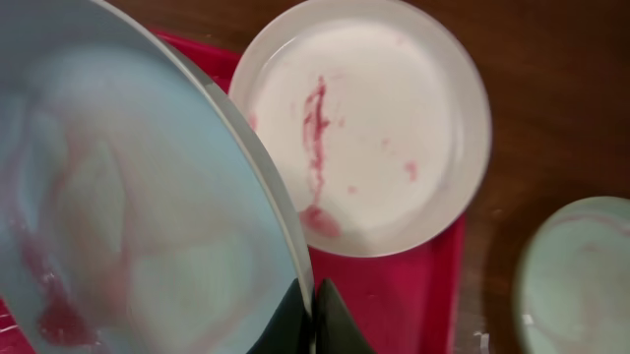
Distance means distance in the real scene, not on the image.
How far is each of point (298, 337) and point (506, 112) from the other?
298mm

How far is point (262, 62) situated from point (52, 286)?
171mm

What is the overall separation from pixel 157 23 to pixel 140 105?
0.565 feet

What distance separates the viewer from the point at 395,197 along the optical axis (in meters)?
0.23

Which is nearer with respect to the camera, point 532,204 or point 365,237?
point 365,237

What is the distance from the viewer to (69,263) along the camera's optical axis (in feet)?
0.47

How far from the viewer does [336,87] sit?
236 millimetres

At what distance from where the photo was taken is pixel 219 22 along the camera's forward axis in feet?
0.85

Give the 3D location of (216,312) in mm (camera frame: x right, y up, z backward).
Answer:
(-39, -55, -128)

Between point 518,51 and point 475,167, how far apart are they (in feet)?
0.53

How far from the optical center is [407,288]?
22.9cm

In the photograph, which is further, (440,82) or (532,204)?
(532,204)

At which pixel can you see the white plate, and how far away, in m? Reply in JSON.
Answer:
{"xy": [364, 117], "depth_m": 0.238}

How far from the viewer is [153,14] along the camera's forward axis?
25.1 centimetres

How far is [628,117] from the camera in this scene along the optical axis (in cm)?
30.9

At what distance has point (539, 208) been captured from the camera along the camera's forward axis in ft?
0.87

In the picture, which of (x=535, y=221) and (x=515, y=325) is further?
(x=535, y=221)

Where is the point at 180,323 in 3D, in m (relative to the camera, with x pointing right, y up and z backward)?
(-0.056, -0.062, -0.134)
